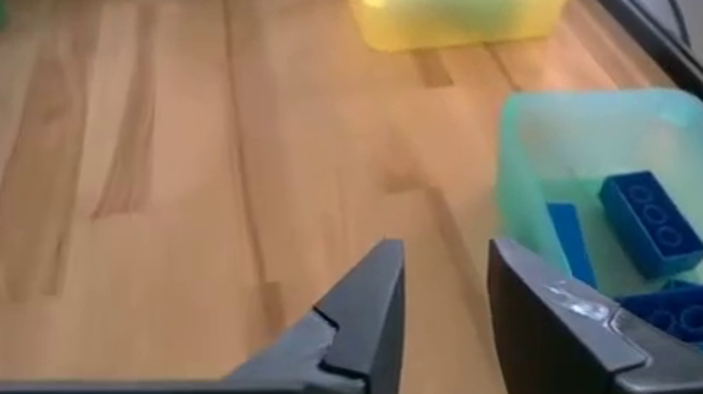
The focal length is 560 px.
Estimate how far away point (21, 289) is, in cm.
28.6
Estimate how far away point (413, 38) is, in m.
0.45
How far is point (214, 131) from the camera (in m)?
0.38
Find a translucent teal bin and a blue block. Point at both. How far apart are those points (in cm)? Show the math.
Translucent teal bin: pixel (576, 136), depth ≈ 34.6 cm
Blue block: pixel (656, 235), depth ≈ 31.6 cm
Difference across the image ≈ 6.9 cm
Depth difference = 34.6 − 31.6 = 3.0 cm
Distance = √(difference across the image² + depth difference²) = √(6.9² + 3.0²) = 7.5 cm
